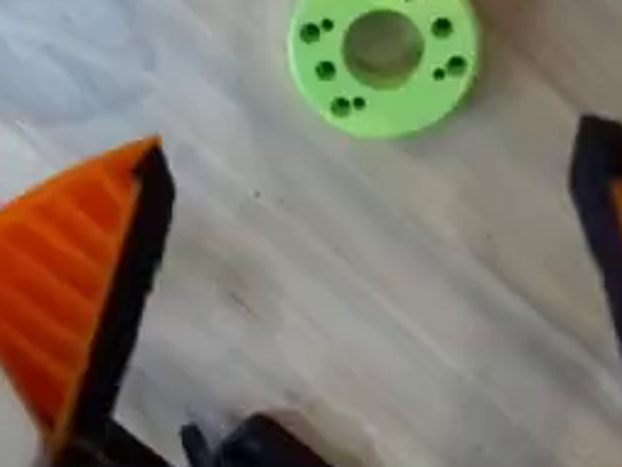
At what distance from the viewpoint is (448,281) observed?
0.479m

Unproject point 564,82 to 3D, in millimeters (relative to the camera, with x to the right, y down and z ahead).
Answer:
(125, -75, 434)

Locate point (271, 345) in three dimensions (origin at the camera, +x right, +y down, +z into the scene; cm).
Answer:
(-2.1, 6.1, 50.3)

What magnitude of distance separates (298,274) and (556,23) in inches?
7.33

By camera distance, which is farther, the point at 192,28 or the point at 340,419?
the point at 340,419

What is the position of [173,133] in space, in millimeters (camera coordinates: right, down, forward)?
(-70, -51, 461)

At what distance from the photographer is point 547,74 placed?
43.3 cm

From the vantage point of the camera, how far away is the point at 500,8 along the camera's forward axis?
42.3 centimetres

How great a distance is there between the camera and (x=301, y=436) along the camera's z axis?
52.2cm

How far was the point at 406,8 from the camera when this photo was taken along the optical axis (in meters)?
0.408

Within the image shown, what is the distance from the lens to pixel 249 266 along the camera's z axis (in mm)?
487

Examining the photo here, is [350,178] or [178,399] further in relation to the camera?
[178,399]

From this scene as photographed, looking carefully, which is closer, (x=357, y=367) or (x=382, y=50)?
(x=382, y=50)

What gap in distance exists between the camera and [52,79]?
457 millimetres

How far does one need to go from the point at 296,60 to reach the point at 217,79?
0.048 meters

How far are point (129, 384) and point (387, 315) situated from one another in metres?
0.151

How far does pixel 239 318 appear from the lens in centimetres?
49.9

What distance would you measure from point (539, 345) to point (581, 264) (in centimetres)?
5.1

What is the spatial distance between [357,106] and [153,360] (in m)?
0.189

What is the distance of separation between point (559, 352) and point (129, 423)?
0.245m

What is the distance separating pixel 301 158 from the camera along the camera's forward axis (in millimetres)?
462
